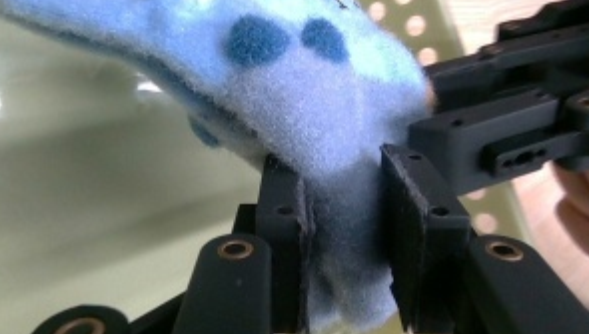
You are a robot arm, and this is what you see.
Any idea how far pixel (52, 113) is from pixel (224, 223) (inches)? Answer: Around 3.1 inches.
I'd like the distance from the camera to pixel (190, 147). Measure in inches. Answer: The depth is 7.3 inches.
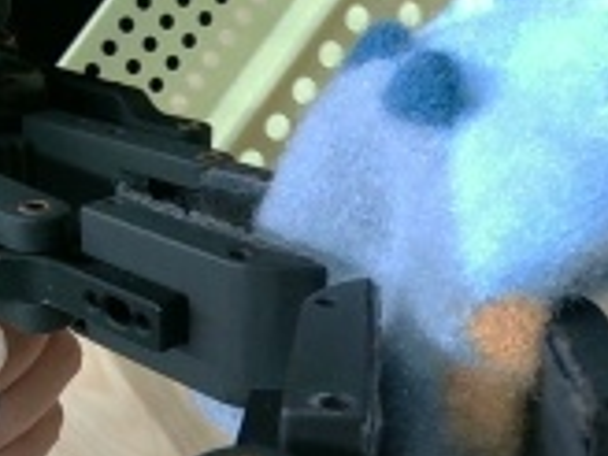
Any idea how far pixel (146, 27) is from pixel (153, 16) (inches)? Answer: Around 0.3 inches.
I'd like the distance from the camera to pixel (457, 361). Measure in inches. Answer: The depth is 3.4 inches.
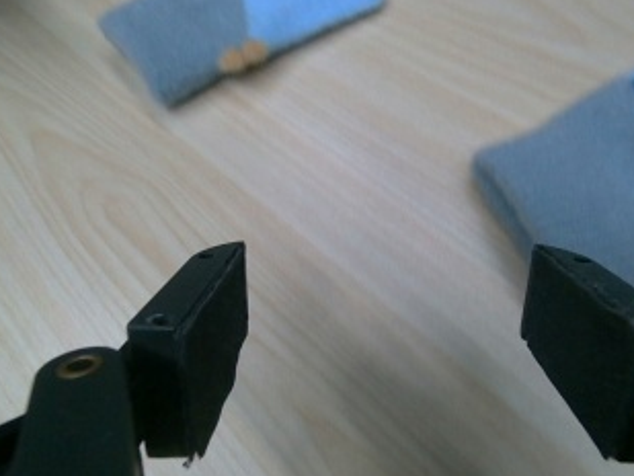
Any idea how far pixel (314, 54) is from pixel (76, 60) (inches)? Answer: Around 4.3 inches.
I'd like the distance from the camera to pixel (134, 300). Measure in inches. Answer: The depth is 5.8 inches.
